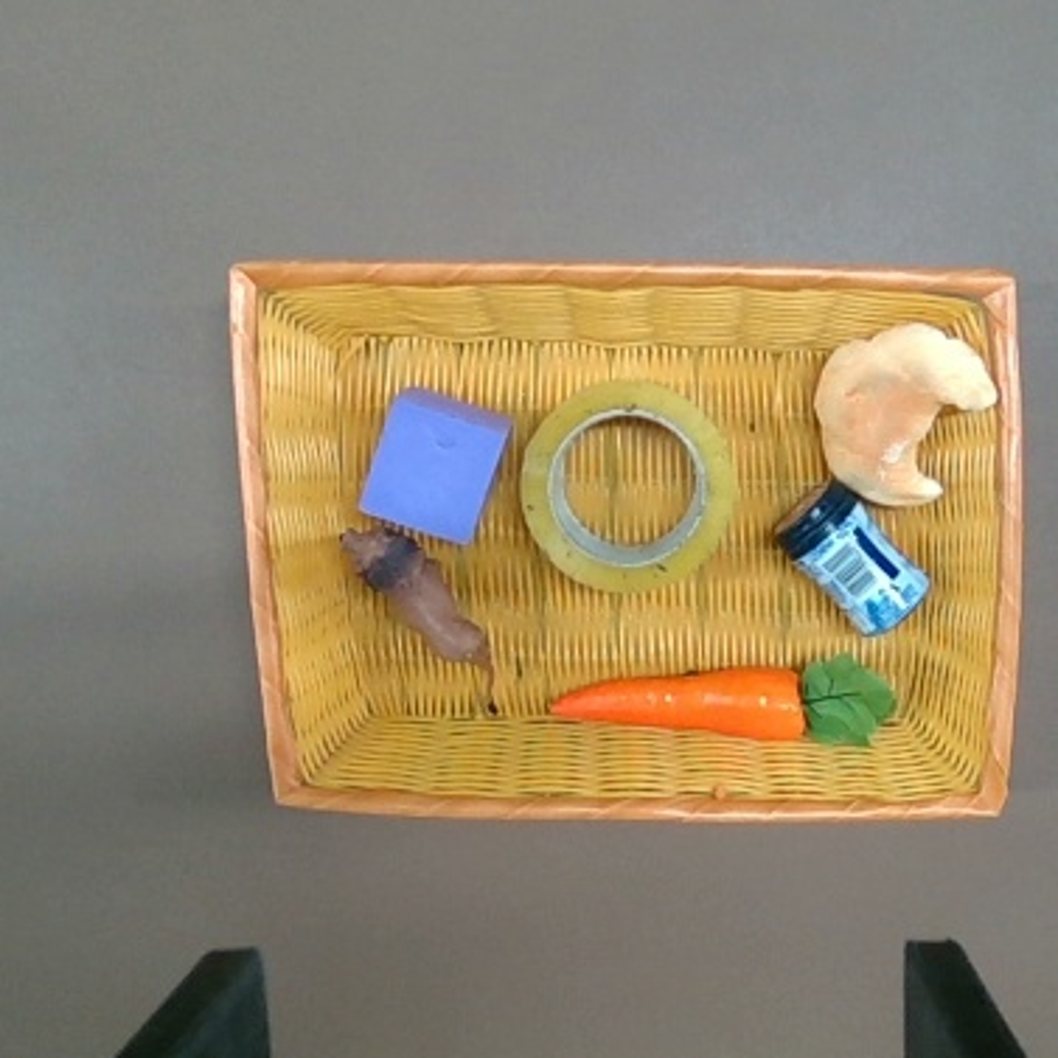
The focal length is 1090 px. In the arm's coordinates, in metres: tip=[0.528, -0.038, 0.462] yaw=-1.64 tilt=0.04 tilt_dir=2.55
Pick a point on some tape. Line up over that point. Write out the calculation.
Tape: pixel (601, 562)
Spot straight below the gripper: (648, 559)
Error right in the picture ≈ -0.025 m
Error up in the picture ≈ -0.001 m
Picture right, in the arm's axes = (cos(yaw), sin(yaw)) = (cos(-1.64), sin(-1.64)) = (-0.069, -0.998)
Picture up, in the arm's axes = (-sin(yaw), cos(yaw)) = (0.998, -0.069)
Move = error right × picture right + error up × picture up = -0.025 × (-0.069, -0.998) + (-0.001) × (0.998, -0.069) = (0.001, 0.025) m
New position = tip + move = (0.528, -0.038) + (0.001, 0.025) = (0.529, -0.013) m
Distance to move = √(0.001² + 0.025²) = 0.025 m
Lined up before moving (within 0.02 m)? 0.025 ≥ 0.02, so no
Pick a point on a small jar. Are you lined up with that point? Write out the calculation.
Small jar: pixel (832, 534)
Spot straight below the gripper: (648, 559)
Error right in the picture ≈ 0.097 m
Error up in the picture ≈ 0.013 m
Picture right, in the arm's axes = (cos(yaw), sin(yaw)) = (cos(-1.64), sin(-1.64)) = (-0.069, -0.998)
Picture up, in the arm's axes = (-sin(yaw), cos(yaw)) = (0.998, -0.069)
Move = error right × picture right + error up × picture up = 0.097 × (-0.069, -0.998) + 0.013 × (0.998, -0.069) = (0.006, -0.098) m
New position = tip + move = (0.528, -0.038) + (0.006, -0.098) = (0.534, -0.136) m
Distance to move = √(0.006² + (-0.098)²) = 0.098 m
Lined up (within 0.02 m)? 0.098 ≥ 0.02, so no
